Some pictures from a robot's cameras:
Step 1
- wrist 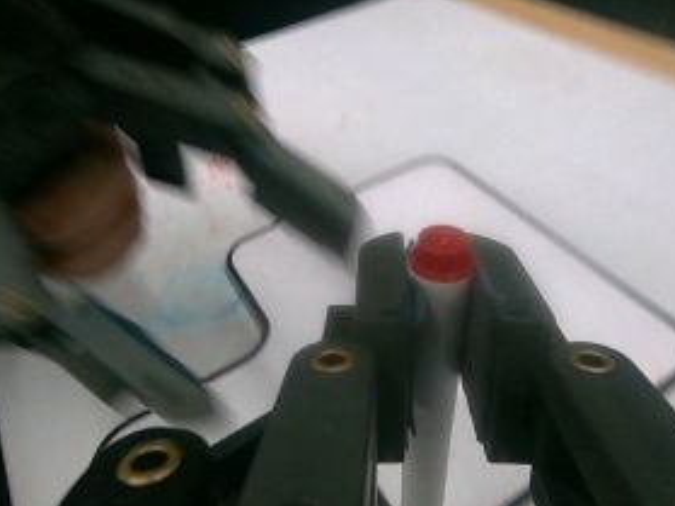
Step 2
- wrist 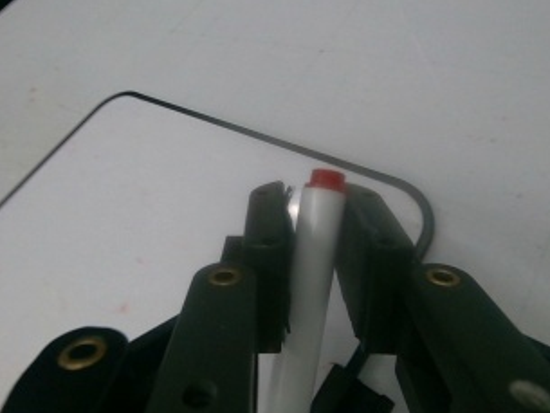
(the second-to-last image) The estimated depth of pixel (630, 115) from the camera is 14.5 inches.
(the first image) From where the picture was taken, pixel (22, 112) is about 6.1 inches away.
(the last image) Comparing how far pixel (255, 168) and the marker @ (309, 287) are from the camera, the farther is pixel (255, 168).
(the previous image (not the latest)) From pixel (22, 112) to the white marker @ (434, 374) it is 5.4 inches.
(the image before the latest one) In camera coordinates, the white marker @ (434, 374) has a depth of 3.5 inches.
